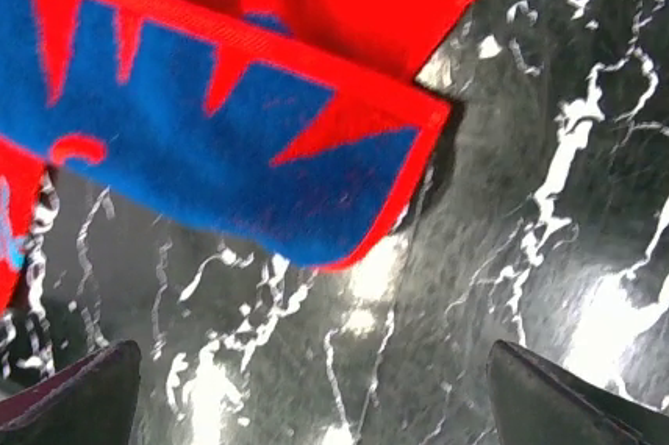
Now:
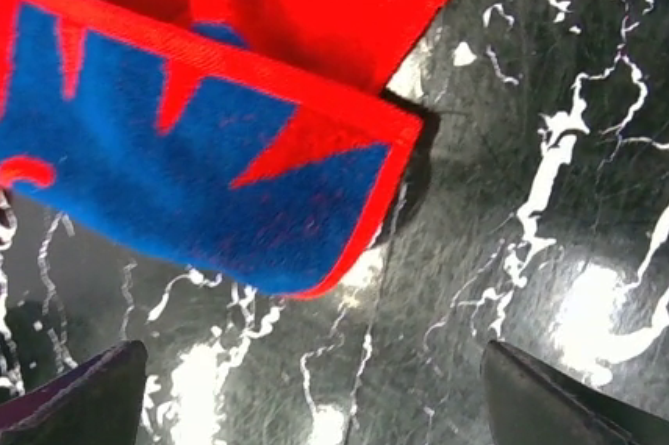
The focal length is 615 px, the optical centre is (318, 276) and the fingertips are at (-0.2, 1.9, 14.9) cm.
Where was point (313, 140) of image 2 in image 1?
[349, 123]
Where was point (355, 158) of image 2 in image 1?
[387, 139]
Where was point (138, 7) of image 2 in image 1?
out of view
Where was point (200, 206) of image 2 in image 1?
[242, 180]
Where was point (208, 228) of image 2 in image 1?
[249, 200]
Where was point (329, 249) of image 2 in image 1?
[360, 220]
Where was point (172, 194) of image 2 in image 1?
[216, 169]
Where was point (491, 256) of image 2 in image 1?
[510, 236]
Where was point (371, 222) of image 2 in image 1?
[399, 199]
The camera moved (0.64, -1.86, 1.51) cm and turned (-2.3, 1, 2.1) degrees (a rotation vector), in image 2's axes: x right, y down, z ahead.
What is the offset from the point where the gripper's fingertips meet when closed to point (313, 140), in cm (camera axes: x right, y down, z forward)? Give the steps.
Match in image 1: (349, 123)
Lens distortion: small
Corrected for the turn = (349, 123) rotated by (2.3, -1, -2.1) degrees = (332, 96)
Disparity in y = 96 - 140 = -44 px
Pixels from centre = 96 - 276 = -180 px
Depth = (focal length * move down - pixels from centre * move ahead) / disparity = (615 * (-1.86) - (-180) * 1.51) / (-44) = (-1143.9 - (-271.8)) / (-44) = -872.1 / (-44) = 19.8 cm
Right of the camera = (x - centre x) * depth / focal length = (313 - 318) * 19.8 / 615 = -0.2 cm
Down from the camera = (y - centre y) * depth / focal length = (140 - 276) * 19.8 / 615 = -4.4 cm
From the fingertips = (right, down, depth) - fingertips = (-0.2, -4.4, 19.8) - (-0.2, 1.9, 14.9) = (0.0, -6.3, 4.9) cm
Would closing now pinch that exact spot? no
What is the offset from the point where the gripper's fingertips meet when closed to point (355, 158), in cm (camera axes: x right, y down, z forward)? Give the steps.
Match in image 1: (387, 139)
Lens distortion: small
Corrected for the turn = (387, 139) rotated by (2.3, -1, -2.1) degrees = (371, 111)
Disparity in y = 111 - 158 = -47 px
Pixels from centre = 111 - 276 = -165 px
Depth = (focal length * move down - pixels from centre * move ahead) / disparity = (615 * (-1.86) - (-165) * 1.51) / (-47) = (-1143.9 - (-249.15)) / (-47) = -894.75 / (-47) = 19.0 cm
Right of the camera = (x - centre x) * depth / focal length = (355 - 318) * 19.0 / 615 = 1.1 cm
Down from the camera = (y - centre y) * depth / focal length = (158 - 276) * 19.0 / 615 = -3.6 cm
From the fingertips = (right, down, depth) - fingertips = (1.1, -3.6, 19.0) - (-0.2, 1.9, 14.9) = (1.3, -5.5, 4.1) cm
Would closing now pinch that exact spot? no
